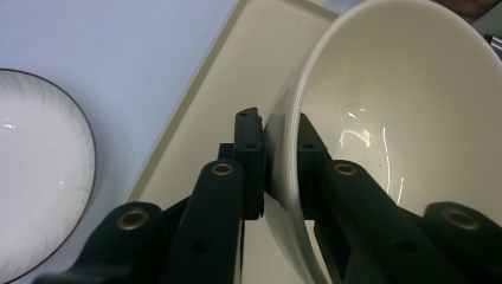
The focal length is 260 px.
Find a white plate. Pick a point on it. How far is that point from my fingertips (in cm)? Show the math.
Where the fingertips would meet: at (262, 130), depth ≈ 10.8 cm
White plate: at (47, 156), depth ≈ 23.4 cm
Forward = object depth - fingertip depth = 23.4 - 10.8 = 12.6 cm
Right of the fingertips ≈ -19.2 cm
Down from the fingertips ≈ 1.8 cm
Total distance = √(forward² + right² + down²) = √(12.6² + (-19.2)² + 1.8²) = 23.0 cm
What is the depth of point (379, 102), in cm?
15.9
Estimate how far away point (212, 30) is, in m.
0.275
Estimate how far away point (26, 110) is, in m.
0.238
